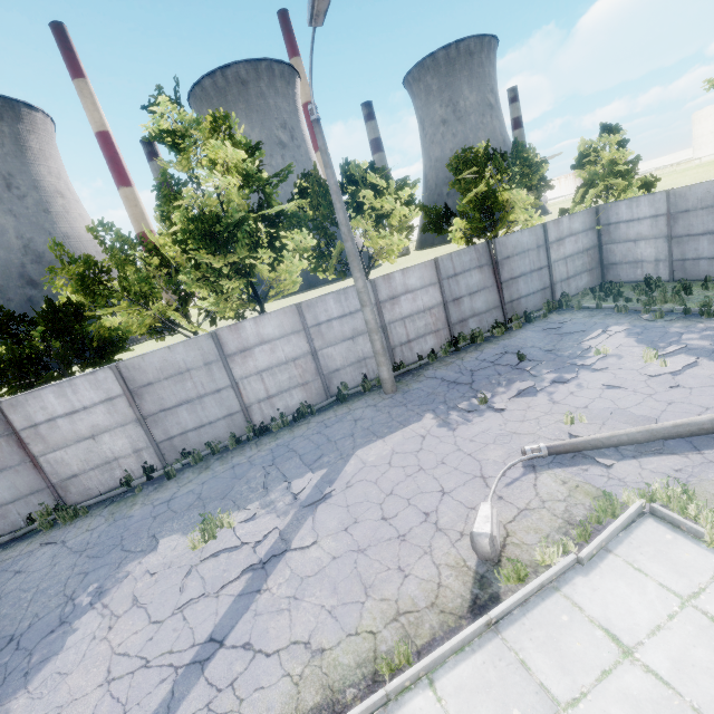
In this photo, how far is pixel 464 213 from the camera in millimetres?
20281

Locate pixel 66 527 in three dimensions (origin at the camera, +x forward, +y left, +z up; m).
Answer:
(9.80, 7.98, -4.67)

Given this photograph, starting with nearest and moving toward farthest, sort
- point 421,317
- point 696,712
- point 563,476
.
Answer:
point 696,712
point 563,476
point 421,317

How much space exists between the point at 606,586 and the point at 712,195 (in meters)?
15.5

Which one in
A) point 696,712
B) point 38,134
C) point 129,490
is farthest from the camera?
point 38,134

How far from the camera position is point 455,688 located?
13.1 ft

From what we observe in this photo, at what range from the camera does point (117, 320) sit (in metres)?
15.5

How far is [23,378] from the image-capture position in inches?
532

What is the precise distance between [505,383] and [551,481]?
4427 mm

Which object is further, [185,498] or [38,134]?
[38,134]

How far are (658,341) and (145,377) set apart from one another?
50.0ft

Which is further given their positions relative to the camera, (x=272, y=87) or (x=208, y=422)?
(x=272, y=87)

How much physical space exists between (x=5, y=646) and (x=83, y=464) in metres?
5.08

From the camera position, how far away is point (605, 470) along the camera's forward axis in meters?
6.40

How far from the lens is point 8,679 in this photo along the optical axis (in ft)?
18.8

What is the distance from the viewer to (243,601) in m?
5.89

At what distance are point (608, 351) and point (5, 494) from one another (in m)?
17.9

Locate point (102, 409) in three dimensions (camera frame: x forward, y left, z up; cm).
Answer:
(1057, 755, -157)

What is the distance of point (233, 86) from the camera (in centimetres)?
6906

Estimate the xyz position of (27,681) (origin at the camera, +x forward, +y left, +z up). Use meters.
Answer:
(5.62, 5.19, -5.10)

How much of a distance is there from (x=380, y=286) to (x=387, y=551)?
31.1 ft

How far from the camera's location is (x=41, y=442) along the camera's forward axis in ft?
33.4
